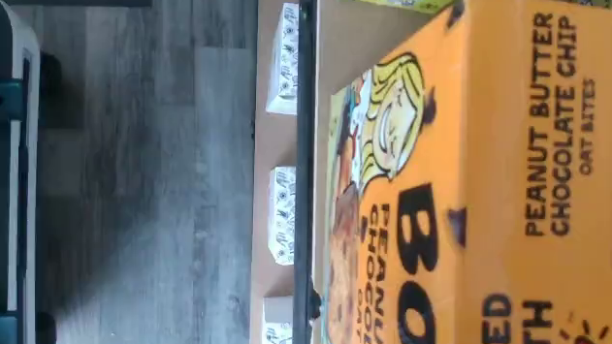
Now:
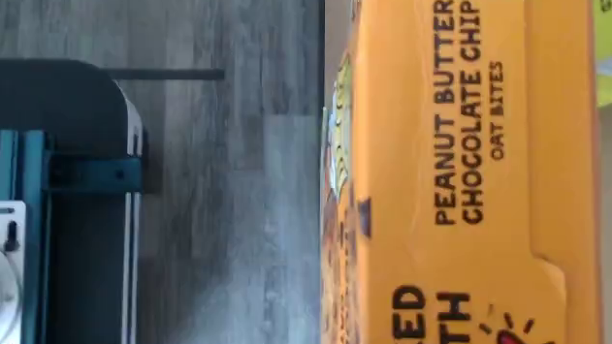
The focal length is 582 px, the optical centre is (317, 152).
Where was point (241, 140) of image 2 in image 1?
[170, 73]
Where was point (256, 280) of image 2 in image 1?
[185, 220]
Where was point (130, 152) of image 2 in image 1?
[17, 77]
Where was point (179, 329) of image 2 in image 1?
[104, 269]
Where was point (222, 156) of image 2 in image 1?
[149, 90]
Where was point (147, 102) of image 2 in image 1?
[67, 30]
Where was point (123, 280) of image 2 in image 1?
[10, 214]
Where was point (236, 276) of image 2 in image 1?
[163, 216]
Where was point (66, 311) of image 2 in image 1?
out of view
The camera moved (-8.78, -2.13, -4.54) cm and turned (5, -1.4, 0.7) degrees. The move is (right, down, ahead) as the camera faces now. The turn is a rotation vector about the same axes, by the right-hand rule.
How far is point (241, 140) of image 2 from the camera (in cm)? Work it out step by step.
In image 1: (170, 73)
Lens distortion: small
Without the rotation = (170, 73) rotated by (-5, 1.4, -0.7) degrees = (185, 126)
Shift in x = 185 − 241 = -56 px
Pixels from centre = 185 − 317 = -132 px
Depth = (focal length × move right − pixels from centre × move ahead) / shift = (582 × (-8.78) − (-132) × (-4.54)) / (-56) = (-5109.96 − 599.28) / (-56) = -5709.24 / (-56) = 102.0 cm
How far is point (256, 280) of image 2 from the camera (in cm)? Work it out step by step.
In image 1: (185, 220)
Lens distortion: small
Without the rotation = (185, 220) rotated by (-5, 1.4, -0.7) degrees = (199, 273)
Shift in x = 199 − 256 = -57 px
Pixels from centre = 199 − 317 = -118 px
Depth = (focal length × move right − pixels from centre × move ahead) / shift = (582 × (-8.78) − (-118) × (-4.54)) / (-57) = (-5109.96 − 535.72) / (-57) = -5645.68 / (-57) = 99.0 cm
